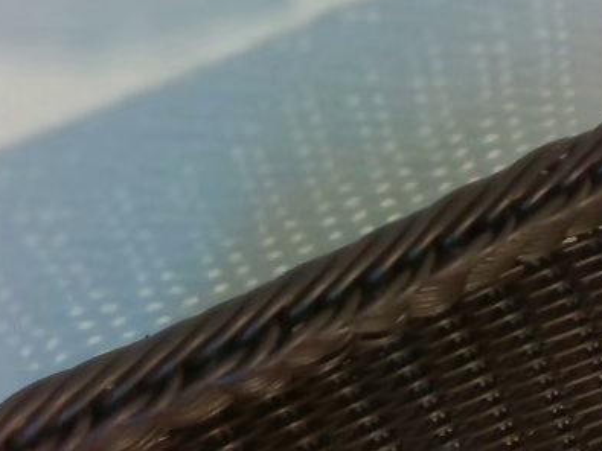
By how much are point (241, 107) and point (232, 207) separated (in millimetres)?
40

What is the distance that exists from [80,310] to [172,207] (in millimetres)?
52

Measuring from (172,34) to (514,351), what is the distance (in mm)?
185

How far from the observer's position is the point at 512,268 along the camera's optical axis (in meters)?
0.32

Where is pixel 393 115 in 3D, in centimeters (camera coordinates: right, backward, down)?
(3.8, -32.0, -4.5)

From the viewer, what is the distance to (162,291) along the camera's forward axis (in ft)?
1.02

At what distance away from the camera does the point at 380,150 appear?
1.047 ft

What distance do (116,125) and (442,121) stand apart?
0.13 m

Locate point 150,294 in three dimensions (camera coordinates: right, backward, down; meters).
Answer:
(-0.058, -0.311, 0.027)

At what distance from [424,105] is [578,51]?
72mm

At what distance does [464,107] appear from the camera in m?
0.32

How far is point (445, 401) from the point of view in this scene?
313 mm

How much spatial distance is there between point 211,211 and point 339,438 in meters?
0.10

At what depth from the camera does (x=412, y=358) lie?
311 millimetres

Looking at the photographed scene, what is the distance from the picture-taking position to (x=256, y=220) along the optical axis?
31.5cm

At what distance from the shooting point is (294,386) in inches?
11.99

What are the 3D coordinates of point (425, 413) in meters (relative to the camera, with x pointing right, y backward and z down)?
(0.050, -0.311, 0.075)

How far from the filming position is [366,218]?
0.32 m
